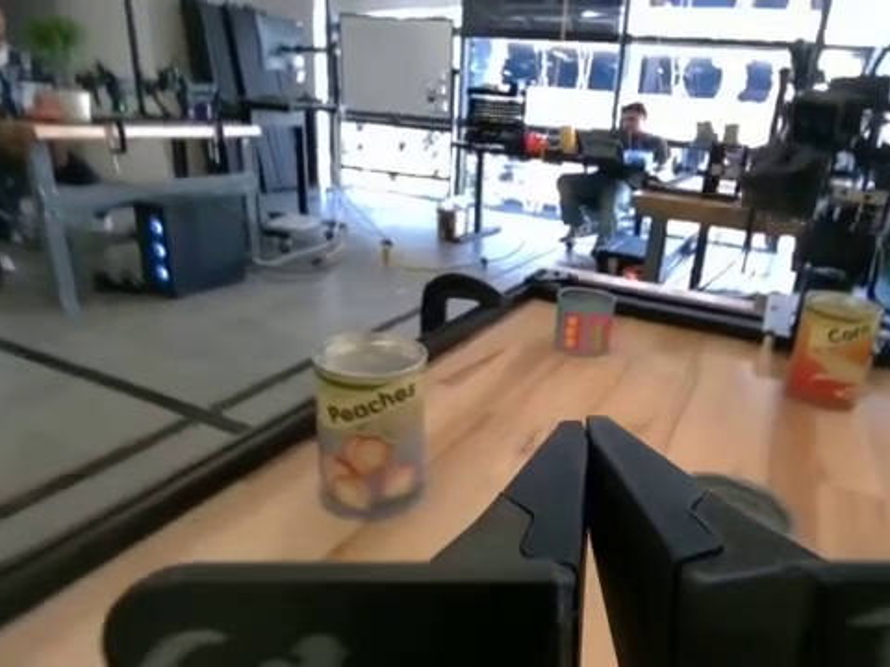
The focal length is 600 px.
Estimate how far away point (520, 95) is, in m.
4.019
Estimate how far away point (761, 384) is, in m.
0.620
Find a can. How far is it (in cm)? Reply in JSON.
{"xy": [368, 364], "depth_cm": 36.1}
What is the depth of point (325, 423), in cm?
35.5
